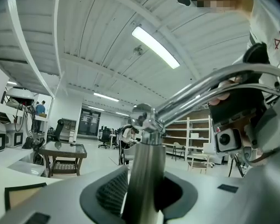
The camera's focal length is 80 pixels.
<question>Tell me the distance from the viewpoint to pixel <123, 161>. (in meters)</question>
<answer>1.531</answer>
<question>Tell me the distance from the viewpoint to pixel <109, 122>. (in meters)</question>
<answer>4.476</answer>
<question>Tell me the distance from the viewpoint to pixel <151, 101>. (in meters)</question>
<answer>4.611</answer>
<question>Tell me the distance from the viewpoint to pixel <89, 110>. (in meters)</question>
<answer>4.303</answer>
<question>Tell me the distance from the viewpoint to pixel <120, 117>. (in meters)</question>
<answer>4.893</answer>
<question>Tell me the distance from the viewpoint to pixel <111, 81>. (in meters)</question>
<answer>3.120</answer>
